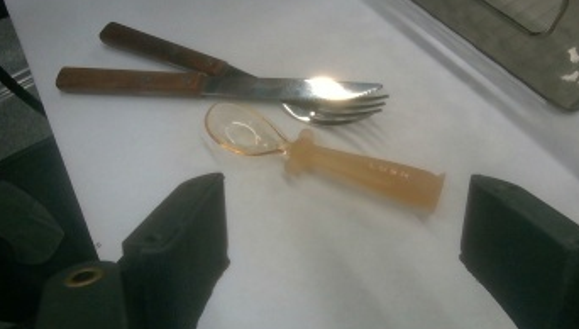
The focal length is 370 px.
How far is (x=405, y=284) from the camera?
16.5 cm

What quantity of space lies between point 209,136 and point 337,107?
0.251 feet

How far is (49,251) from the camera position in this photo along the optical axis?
272 mm

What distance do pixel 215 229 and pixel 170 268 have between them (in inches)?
1.00

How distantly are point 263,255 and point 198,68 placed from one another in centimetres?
12.6

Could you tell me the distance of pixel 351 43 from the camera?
0.240m

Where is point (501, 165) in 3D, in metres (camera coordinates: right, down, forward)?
(0.111, 0.000, 0.186)

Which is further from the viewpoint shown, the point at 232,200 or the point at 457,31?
the point at 457,31

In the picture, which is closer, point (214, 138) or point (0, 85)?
point (214, 138)

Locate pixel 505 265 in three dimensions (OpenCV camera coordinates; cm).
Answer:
(4.9, 2.3, 8.0)

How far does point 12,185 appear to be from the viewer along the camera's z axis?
0.308 m

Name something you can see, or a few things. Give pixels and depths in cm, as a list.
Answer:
- spoon [325, 160]: 18.9 cm

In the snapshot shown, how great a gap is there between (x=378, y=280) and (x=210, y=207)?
108 millimetres

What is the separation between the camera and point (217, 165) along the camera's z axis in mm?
207

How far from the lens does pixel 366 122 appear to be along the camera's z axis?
209 mm

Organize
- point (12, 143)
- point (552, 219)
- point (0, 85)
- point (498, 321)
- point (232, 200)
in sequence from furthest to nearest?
point (0, 85) > point (12, 143) > point (232, 200) > point (498, 321) > point (552, 219)

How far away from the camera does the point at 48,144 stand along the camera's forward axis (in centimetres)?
40.5

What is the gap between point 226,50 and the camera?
251 mm
